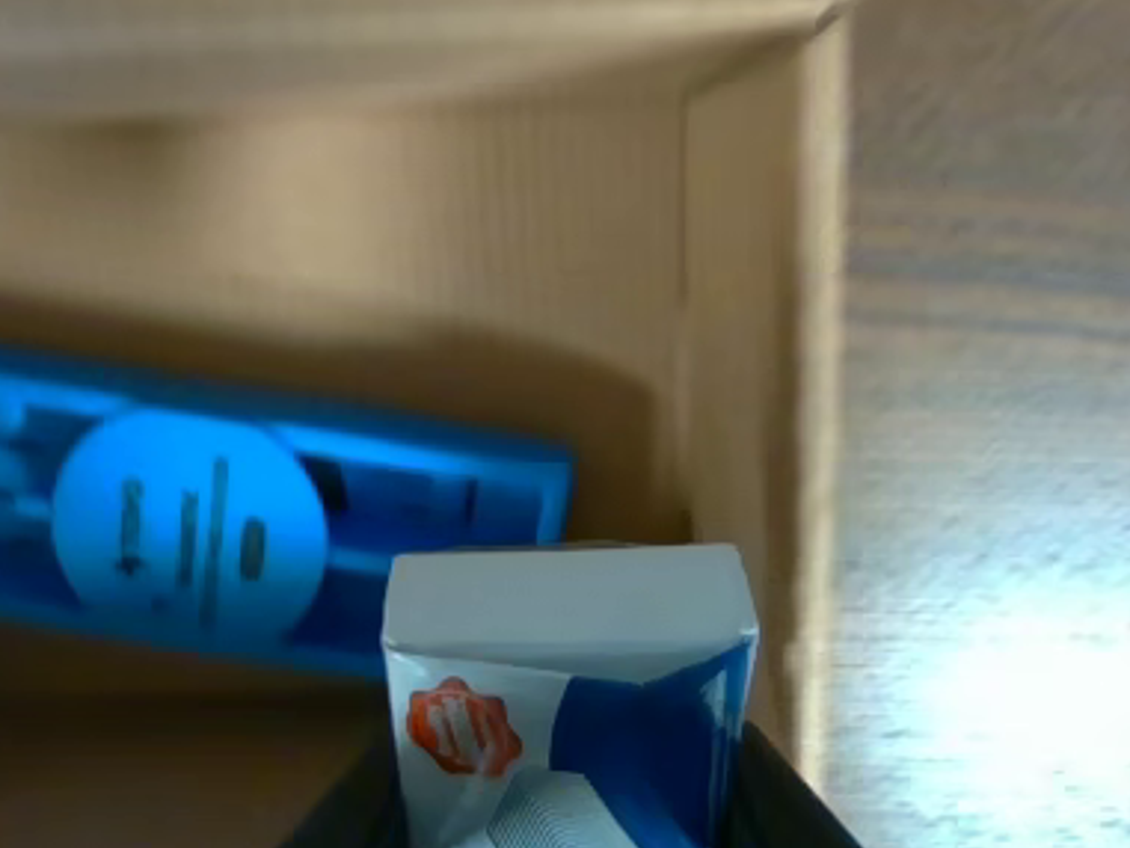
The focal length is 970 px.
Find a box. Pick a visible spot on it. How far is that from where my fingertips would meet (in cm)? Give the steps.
Where the fingertips would meet: pixel (570, 770), depth: about 9.5 cm
Box: pixel (567, 653), depth: about 7.3 cm
Ahead = object depth - fingertip depth = 7.3 - 9.5 = -2.2 cm
Right of the fingertips: about 0.0 cm
Down from the fingertips: about -1.7 cm
Distance = sqrt(ahead^2 + right^2 + down^2) = sqrt((-2.2)^2 + 0.0^2 + (-1.7)^2) = 2.8 cm
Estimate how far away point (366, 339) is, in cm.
20.6
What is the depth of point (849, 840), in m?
0.069
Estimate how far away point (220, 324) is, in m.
0.205
